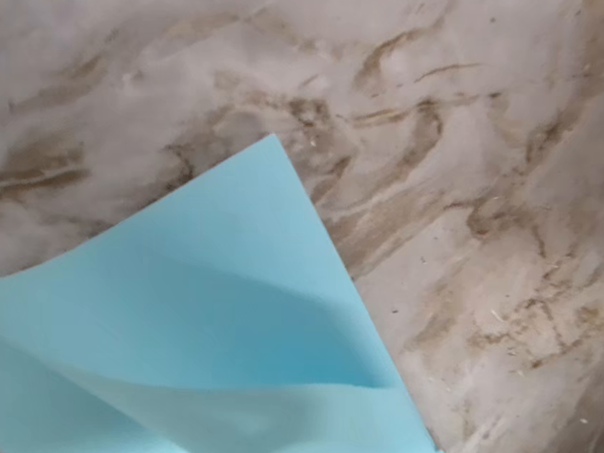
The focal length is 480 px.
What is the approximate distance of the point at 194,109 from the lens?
133 millimetres

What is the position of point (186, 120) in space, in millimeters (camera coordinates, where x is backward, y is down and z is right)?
(-133, -25, -30)

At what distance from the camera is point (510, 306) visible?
14.9 cm

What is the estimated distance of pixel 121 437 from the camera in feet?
0.425

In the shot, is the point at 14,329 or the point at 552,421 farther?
the point at 552,421

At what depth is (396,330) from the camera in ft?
0.466

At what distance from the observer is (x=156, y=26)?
13.2 centimetres

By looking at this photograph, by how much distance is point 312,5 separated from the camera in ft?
0.456

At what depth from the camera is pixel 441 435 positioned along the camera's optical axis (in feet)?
0.473

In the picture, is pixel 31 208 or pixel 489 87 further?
pixel 489 87

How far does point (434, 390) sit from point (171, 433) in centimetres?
7.8

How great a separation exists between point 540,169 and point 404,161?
46 millimetres

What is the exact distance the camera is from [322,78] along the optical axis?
0.139m

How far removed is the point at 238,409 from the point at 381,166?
76mm

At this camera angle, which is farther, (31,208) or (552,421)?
(552,421)

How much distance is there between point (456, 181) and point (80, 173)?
0.104 meters

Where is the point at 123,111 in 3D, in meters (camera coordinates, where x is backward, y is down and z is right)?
(-0.130, -0.026, -0.045)

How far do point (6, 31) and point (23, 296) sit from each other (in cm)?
6.0

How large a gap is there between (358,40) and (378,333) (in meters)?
0.079

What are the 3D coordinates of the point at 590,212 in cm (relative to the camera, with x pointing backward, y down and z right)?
(-15.4, -0.4, 9.6)

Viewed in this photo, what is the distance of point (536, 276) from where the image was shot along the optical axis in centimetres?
15.0
